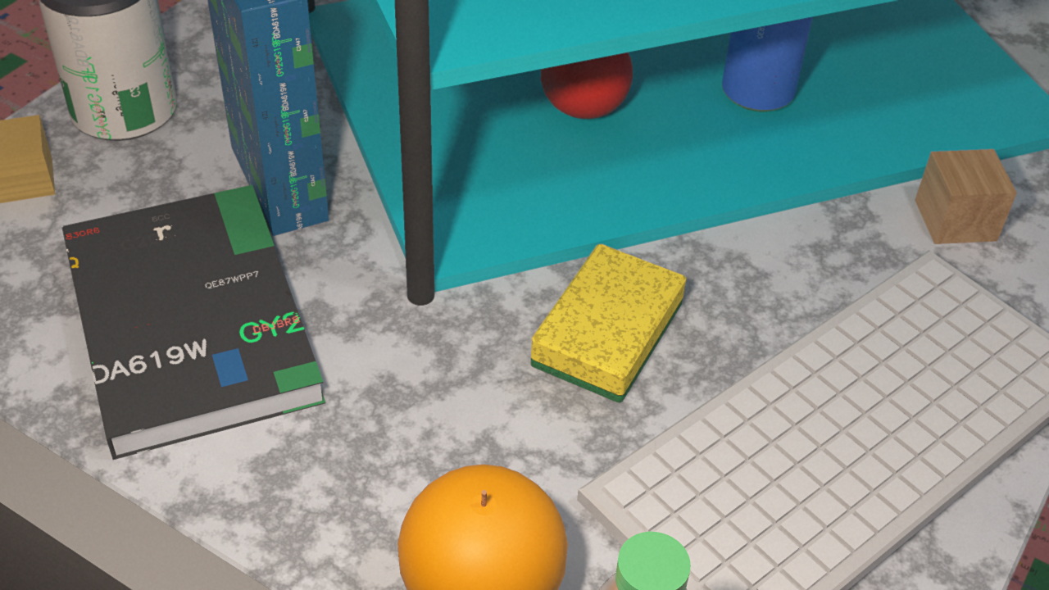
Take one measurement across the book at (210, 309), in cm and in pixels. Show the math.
True size ≈ 12.0 cm
Edges: (86, 343), (289, 289)
Apparent size = √((289 − 86)² + (343 − 289)²) = 210 px
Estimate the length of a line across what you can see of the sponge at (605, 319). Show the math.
True size ≈ 6.4 cm
Edges: (563, 294), (654, 349)
Apparent size = √((654 − 563)² + (349 − 294)²) = 106 px
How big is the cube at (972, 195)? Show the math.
True size ≈ 6.7 cm
Edges: (915, 198), (1015, 194)
Apparent size = √((1015 − 915)² + (198 − 194)²) = 100 px
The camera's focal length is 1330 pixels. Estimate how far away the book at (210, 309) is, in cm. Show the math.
Distance from the camera = focal length × true size ÷ apparent size = 1330 × 12.0 ÷ 210 = 76.0 cm
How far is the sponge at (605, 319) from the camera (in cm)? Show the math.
Distance from the camera = focal length × true size ÷ apparent size = 1330 × 6.4 ÷ 106 = 80.3 cm
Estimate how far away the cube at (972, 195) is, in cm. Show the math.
Distance from the camera = focal length × true size ÷ apparent size = 1330 × 6.7 ÷ 100 = 89.1 cm
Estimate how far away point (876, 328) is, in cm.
80.5
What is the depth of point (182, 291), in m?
0.799
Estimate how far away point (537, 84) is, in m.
0.963
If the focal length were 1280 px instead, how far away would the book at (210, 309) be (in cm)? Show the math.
Distance from the camera = focal length × true size ÷ apparent size = 1280 × 12.0 ÷ 210 = 73.1 cm
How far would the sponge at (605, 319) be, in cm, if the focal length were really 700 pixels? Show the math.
Distance from the camera = focal length × true size ÷ apparent size = 700 × 6.4 ÷ 106 = 42.3 cm
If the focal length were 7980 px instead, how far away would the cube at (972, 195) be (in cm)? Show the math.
Distance from the camera = focal length × true size ÷ apparent size = 7980 × 6.7 ÷ 100 = 534.7 cm
